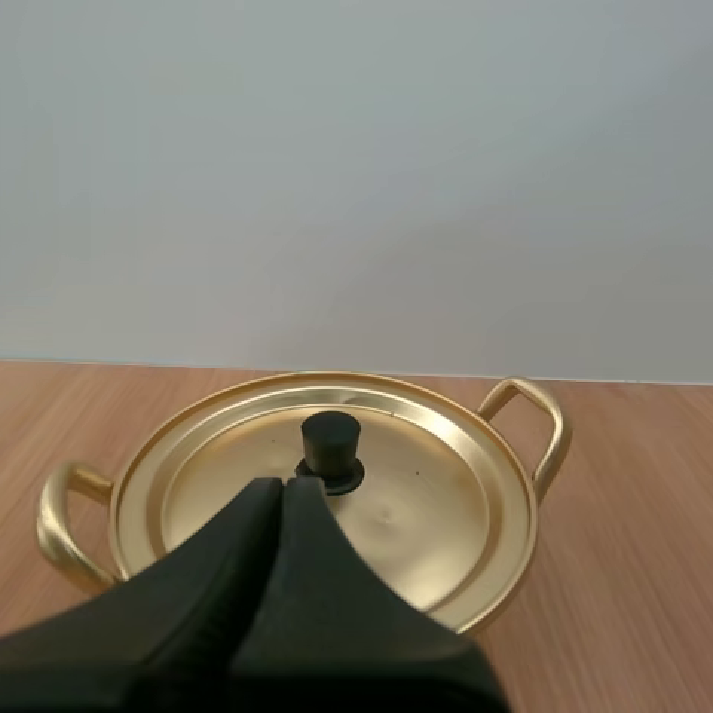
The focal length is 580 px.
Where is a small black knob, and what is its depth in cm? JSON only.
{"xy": [330, 431], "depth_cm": 22.0}
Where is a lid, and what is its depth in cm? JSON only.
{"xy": [438, 511], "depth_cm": 22.2}
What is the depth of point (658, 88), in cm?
34.4
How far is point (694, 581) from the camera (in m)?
0.282
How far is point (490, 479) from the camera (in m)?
0.238
